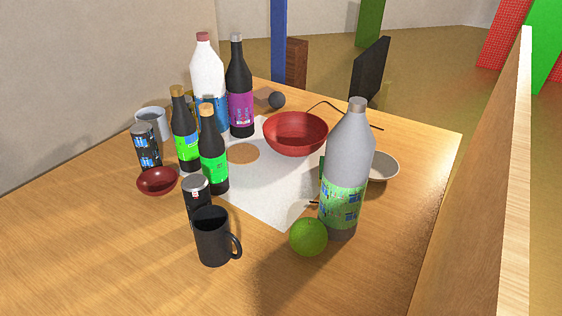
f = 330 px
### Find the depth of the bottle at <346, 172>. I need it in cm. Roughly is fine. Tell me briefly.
It's about 58 centimeters away.

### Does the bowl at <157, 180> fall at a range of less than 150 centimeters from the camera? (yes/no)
Yes

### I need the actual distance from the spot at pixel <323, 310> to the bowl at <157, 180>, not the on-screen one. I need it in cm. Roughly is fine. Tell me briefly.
Around 51 centimeters.

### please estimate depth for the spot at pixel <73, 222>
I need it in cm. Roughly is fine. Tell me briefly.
I'd say 73 centimeters.

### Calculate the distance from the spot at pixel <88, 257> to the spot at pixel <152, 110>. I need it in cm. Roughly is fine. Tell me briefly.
Around 48 centimeters.

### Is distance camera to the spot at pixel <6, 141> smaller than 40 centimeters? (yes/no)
No

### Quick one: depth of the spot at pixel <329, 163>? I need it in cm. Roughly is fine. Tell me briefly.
The camera is 59 centimeters from the spot at pixel <329, 163>.

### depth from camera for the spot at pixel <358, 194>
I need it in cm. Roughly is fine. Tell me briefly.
Close to 62 centimeters.

